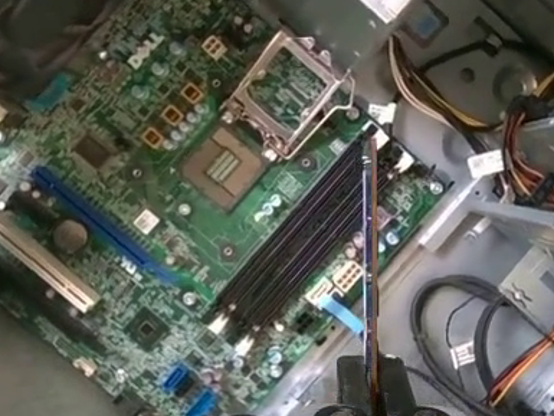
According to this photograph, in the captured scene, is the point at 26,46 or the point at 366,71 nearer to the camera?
the point at 26,46

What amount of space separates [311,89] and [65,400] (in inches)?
9.36

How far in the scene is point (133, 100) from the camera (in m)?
0.362

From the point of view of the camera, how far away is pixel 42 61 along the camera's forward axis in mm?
294

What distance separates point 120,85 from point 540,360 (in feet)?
1.095

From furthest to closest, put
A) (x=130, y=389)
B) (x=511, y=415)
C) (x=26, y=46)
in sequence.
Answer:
(x=130, y=389)
(x=511, y=415)
(x=26, y=46)

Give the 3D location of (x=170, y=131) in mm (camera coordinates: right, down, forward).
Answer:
(-66, -48, 362)

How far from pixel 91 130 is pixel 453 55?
23.5 cm

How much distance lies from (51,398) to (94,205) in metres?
0.115

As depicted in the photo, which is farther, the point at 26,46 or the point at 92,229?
the point at 92,229

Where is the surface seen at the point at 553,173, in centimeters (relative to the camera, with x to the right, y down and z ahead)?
(16.9, -2.1, 33.4)

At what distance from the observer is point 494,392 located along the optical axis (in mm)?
334

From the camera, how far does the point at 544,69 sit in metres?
0.360

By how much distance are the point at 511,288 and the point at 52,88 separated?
0.986 feet

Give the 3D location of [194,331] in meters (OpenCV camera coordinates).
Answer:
(-0.052, 0.079, 0.371)

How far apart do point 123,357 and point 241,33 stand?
21.8 centimetres

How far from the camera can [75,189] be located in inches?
14.49

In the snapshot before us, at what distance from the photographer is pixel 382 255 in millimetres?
362

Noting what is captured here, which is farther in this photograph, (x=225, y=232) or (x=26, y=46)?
(x=225, y=232)

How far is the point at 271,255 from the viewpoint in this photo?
1.182 ft

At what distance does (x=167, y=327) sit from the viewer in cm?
37.0

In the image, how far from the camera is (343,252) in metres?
0.358

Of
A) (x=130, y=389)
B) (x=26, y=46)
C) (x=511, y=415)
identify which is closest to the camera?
(x=26, y=46)
